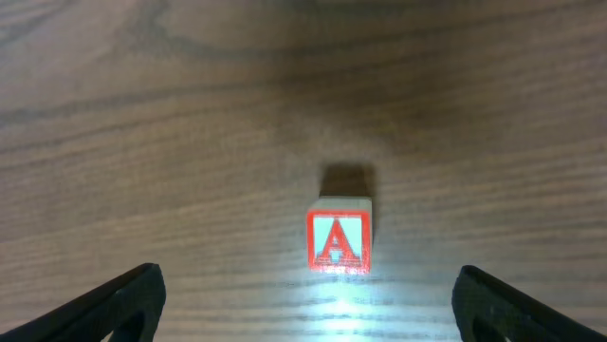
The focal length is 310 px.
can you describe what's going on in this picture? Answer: a small block with a red letter a and a red border sits on a brown wood-grain surface. two dark gripper fingertips poke in from the lower left and lower right corners. there's a bright reflection on the surface just in front of the block, and part of something pale shows at the top edge.
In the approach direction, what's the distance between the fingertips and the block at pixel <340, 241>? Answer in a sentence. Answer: Projected onto the approach axis, the distance from the fingertips to the block at pixel <340, 241> comes to 0.044 m.
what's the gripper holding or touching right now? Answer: nothing at all
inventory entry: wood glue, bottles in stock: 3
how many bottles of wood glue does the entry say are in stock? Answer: it says there are 3 bottles in stock.
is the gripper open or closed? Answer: it's open, with the two fingers spread wide apart.
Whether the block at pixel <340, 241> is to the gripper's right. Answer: yes
